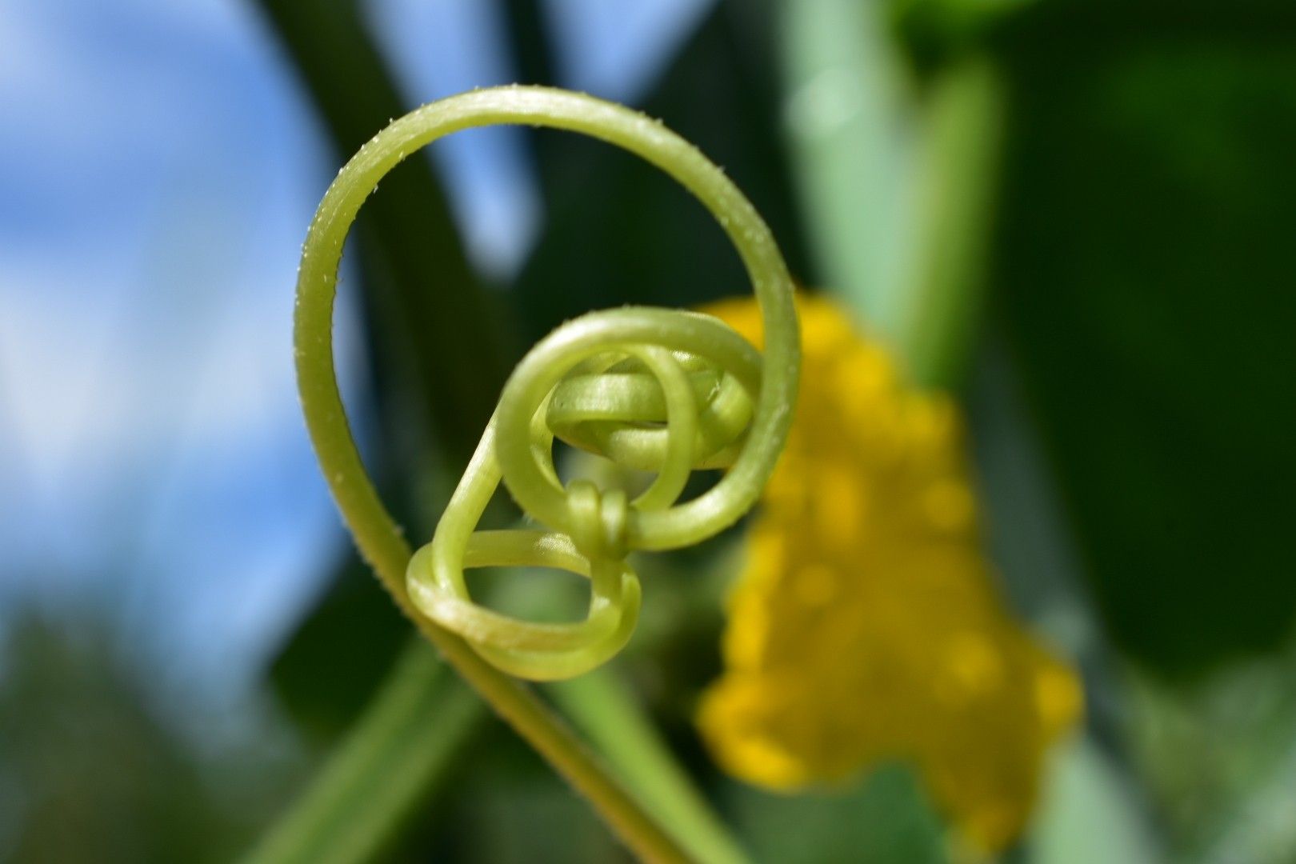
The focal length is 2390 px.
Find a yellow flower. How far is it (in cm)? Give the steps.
Pixel: (878, 602)
Opposite edges: (800, 299), (978, 843)
Size in the image = sqrt((978 - 800)**2 + (843 - 299)**2) = 572 px
Physical size ~ 3.6 cm
Distance = focal length * physical size / size in the image = 2390 * 3.6 / 572 = 15.0 cm
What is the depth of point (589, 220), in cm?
17.9
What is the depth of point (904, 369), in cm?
15.6
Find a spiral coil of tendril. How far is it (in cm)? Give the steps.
Pixel: (578, 403)
Opposite edges: (547, 678), (599, 102)
Size in the image = sqrt((599 - 547)**2 + (678 - 102)**2) = 578 px
Physical size ~ 2.4 cm
Distance = focal length * physical size / size in the image = 2390 * 2.4 / 578 = 9.9 cm
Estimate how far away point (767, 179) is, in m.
0.185
